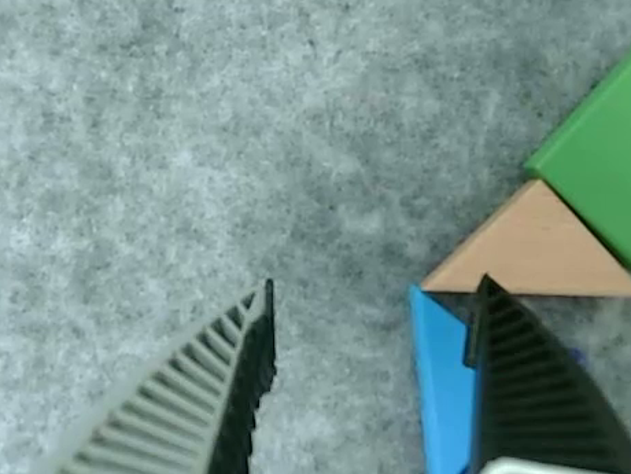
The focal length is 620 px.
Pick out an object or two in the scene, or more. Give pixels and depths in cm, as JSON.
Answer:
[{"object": "blue triangle", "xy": [443, 396], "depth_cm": 13.5}]

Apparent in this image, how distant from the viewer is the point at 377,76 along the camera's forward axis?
5.29 inches

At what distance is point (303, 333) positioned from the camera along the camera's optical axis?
141 mm

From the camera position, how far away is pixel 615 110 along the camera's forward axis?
0.12m

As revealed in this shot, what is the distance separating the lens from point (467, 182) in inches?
5.36

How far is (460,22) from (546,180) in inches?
1.53

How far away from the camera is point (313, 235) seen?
139mm

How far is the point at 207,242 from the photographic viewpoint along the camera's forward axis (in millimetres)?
140

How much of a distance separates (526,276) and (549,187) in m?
0.02

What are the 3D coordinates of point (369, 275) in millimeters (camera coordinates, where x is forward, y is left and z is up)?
(139, -12, -9)

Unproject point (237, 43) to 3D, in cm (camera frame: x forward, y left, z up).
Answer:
(13.5, 1.7, 4.2)

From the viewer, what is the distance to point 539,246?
128mm

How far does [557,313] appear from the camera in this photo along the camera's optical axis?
0.14 m

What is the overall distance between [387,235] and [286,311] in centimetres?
2.9

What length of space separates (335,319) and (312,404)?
0.81 inches
